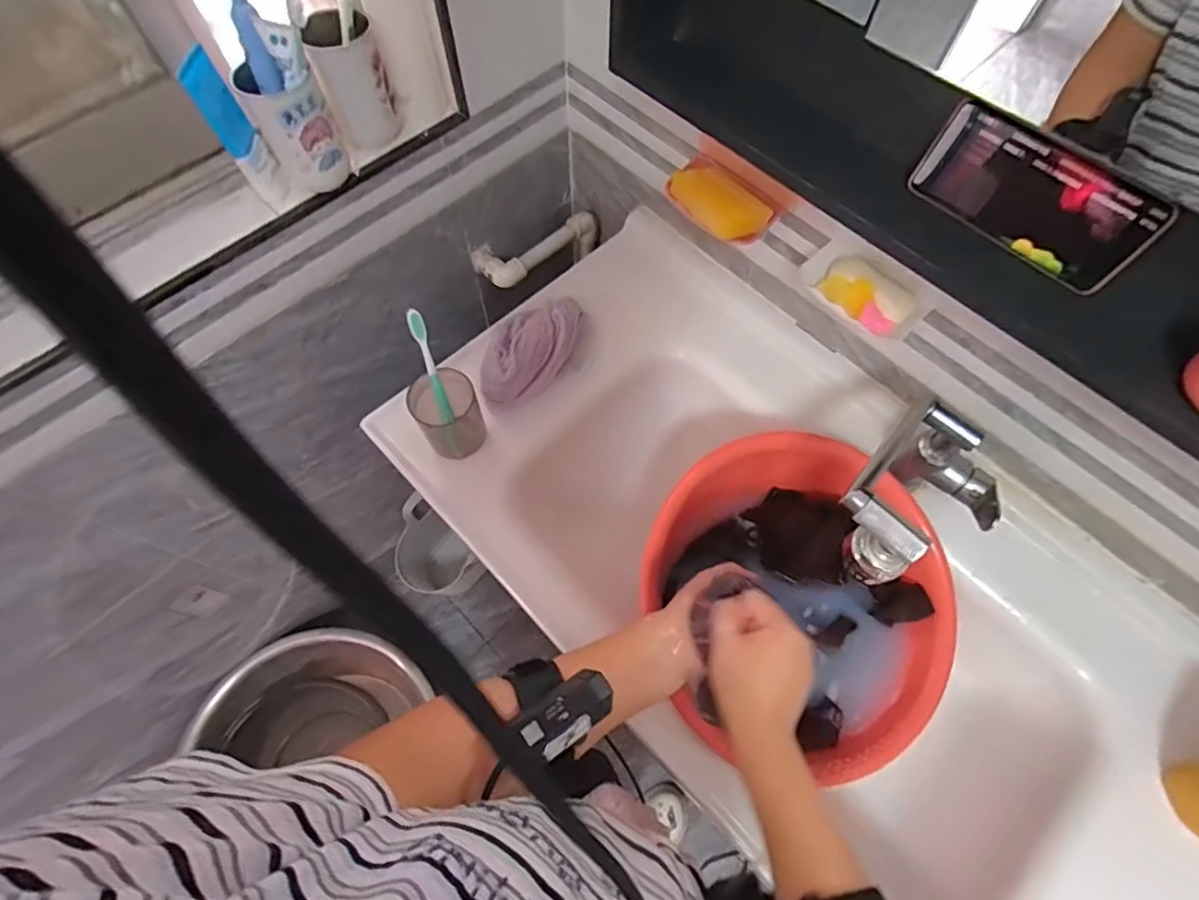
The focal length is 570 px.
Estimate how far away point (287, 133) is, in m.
0.623
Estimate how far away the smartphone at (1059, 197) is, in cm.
44.3
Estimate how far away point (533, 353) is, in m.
0.715
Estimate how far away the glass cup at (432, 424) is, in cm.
69.3
